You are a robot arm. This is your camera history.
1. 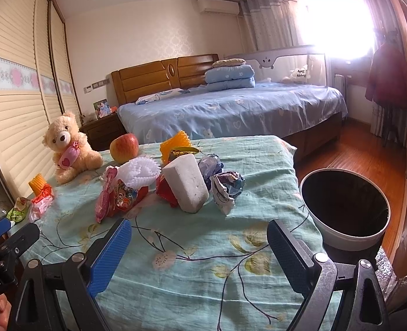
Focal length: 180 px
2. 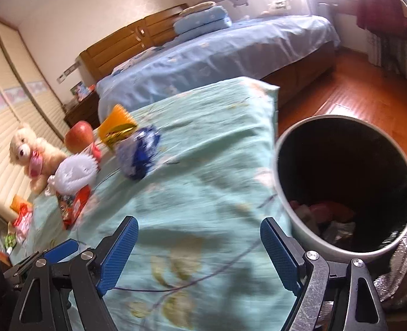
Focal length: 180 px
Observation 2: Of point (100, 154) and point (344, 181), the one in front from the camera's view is point (344, 181).
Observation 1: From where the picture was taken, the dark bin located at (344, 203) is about 321 mm away.
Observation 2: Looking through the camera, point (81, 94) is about 1767 mm away.
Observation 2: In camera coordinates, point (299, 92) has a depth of 1063 mm.
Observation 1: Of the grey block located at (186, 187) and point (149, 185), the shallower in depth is the grey block located at (186, 187).
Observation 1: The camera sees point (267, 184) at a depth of 296 mm.
